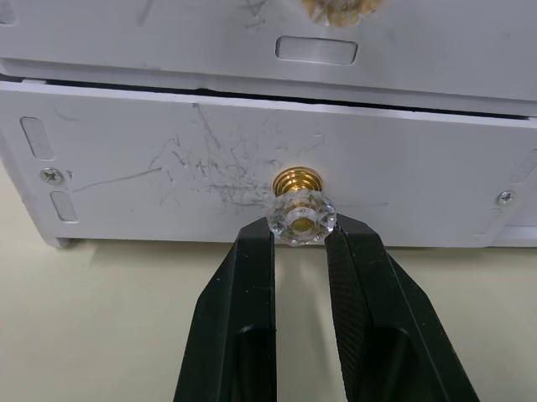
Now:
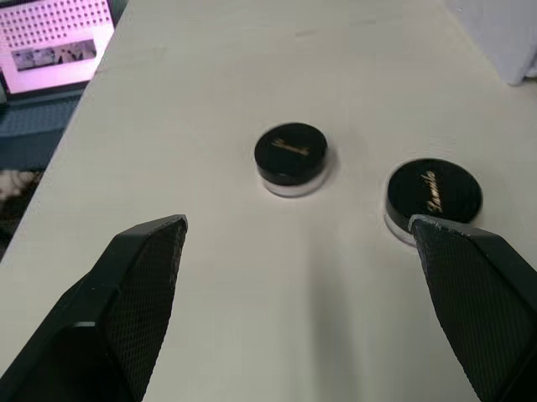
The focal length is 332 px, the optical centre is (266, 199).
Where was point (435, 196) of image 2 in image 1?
out of view
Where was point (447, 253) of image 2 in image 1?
on the gripper
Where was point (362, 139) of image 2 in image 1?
out of view
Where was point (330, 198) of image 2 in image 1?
out of view
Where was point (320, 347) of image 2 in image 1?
out of view
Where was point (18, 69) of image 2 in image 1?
out of view
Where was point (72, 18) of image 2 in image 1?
out of view
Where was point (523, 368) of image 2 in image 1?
on the gripper
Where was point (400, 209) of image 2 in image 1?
out of view
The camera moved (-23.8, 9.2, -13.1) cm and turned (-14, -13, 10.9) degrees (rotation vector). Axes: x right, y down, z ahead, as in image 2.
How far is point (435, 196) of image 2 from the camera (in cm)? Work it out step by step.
Same point in image 1: out of view, so can't triangulate
Depth by eye ≈ 19.0 cm
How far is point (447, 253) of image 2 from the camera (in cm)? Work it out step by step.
Same point in image 1: it moves with the camera, so can't triangulate
Depth by eye ≈ 8.2 cm
